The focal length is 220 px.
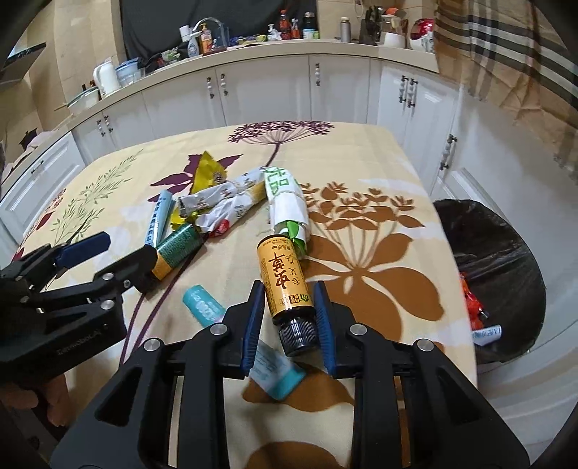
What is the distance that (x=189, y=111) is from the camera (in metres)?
0.93

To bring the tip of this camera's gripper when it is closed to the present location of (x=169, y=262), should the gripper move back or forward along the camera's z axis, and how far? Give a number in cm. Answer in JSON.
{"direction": "forward", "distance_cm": 2.4}

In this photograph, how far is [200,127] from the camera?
1.00 m

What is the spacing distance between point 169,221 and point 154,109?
1.11m

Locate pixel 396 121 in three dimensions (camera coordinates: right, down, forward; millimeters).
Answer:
(450, -472, 782)

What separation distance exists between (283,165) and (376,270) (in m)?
0.17

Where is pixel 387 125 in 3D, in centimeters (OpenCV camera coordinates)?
(45.4, -50.0, 88.5)

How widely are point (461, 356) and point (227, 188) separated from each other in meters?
0.23

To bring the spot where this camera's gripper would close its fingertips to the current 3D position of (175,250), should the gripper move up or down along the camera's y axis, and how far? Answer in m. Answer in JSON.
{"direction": "up", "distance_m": 0.023}

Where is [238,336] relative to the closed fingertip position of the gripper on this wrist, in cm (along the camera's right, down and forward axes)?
(-2.1, 0.3, -5.2)

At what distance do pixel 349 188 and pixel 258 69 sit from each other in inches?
37.02

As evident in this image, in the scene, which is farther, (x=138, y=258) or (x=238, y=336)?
(x=138, y=258)

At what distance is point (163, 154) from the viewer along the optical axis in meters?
0.33

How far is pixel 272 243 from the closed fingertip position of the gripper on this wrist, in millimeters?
32

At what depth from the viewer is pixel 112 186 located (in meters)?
0.28

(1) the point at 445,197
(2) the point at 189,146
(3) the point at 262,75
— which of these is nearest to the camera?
(2) the point at 189,146

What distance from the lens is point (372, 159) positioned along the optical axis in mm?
249

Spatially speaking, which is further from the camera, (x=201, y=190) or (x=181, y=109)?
(x=181, y=109)

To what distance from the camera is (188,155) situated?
0.31 metres

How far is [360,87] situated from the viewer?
2.862ft

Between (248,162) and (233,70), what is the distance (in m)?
0.87

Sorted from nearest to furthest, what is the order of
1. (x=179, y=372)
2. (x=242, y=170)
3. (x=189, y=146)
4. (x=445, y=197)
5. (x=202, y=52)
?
(x=179, y=372), (x=242, y=170), (x=189, y=146), (x=445, y=197), (x=202, y=52)

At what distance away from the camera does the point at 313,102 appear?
3.098ft

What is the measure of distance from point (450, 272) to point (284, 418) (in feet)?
0.50

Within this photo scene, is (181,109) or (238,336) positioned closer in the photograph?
(238,336)

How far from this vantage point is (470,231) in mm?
305

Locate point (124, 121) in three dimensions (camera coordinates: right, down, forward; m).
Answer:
(-0.956, -0.642, 0.893)
